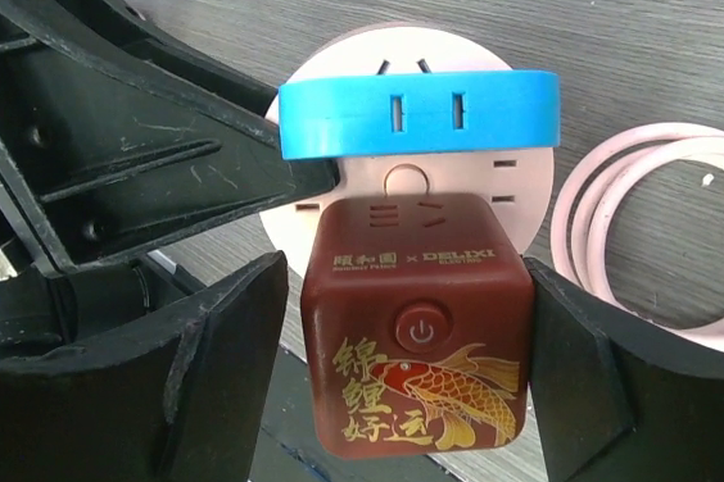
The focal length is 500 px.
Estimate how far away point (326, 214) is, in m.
0.15
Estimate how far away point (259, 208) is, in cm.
15.5
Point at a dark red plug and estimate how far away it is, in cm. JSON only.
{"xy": [417, 292], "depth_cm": 11.0}
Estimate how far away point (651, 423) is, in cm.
6.8
